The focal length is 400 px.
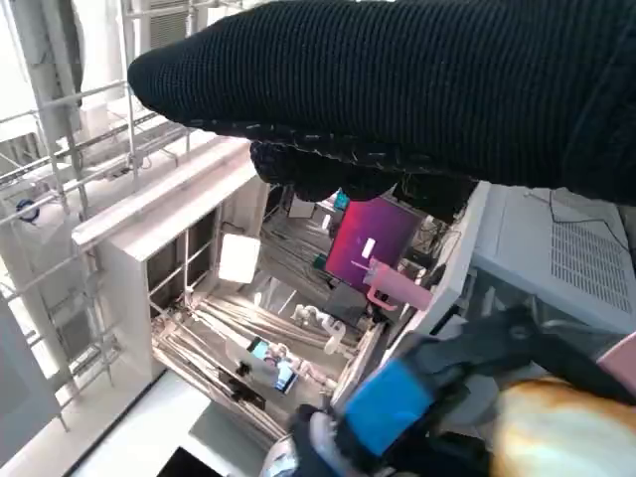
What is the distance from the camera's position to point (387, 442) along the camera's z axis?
19.0cm

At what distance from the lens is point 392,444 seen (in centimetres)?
19.1

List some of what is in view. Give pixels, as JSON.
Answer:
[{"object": "bread", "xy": [565, 432]}, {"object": "glove", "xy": [416, 89]}]

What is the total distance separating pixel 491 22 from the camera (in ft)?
0.216

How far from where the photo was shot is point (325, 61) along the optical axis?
0.073 meters

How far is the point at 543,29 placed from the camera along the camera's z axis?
0.063 m

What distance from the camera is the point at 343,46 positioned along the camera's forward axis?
73 mm
